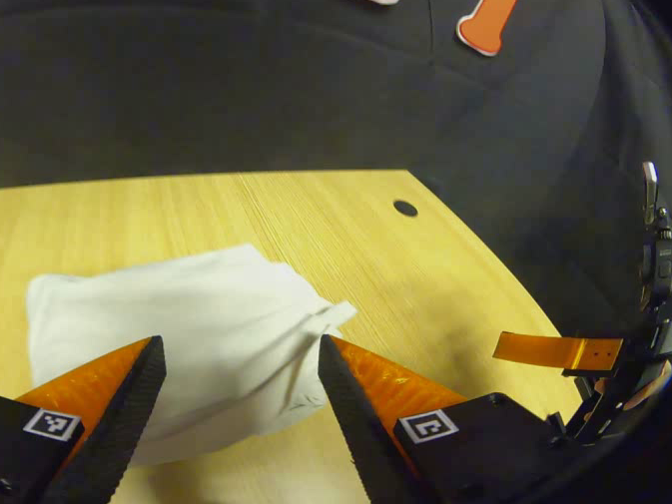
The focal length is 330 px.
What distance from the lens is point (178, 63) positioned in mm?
301

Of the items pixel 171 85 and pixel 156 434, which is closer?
pixel 156 434

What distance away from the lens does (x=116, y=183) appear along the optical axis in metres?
0.412

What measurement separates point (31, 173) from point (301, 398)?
541mm

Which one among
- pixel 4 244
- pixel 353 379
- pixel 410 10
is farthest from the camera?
pixel 410 10

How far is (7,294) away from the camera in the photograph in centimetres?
22.5

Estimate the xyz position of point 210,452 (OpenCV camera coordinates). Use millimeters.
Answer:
(-88, 202, 211)

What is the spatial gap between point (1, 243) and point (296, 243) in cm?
43.4

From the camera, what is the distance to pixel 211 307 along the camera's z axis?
12.47 inches

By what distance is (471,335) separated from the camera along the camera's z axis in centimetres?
40.0

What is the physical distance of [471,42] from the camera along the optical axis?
45.1 centimetres

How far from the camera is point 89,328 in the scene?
0.241 m

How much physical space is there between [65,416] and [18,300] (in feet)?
1.101

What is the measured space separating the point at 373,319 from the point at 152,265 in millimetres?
271

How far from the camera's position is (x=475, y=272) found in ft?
1.617

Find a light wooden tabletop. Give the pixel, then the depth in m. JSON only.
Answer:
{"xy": [4, 250], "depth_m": 0.257}

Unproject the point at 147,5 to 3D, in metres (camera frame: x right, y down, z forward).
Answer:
(-0.186, -0.316, 0.207)

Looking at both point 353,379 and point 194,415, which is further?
point 194,415
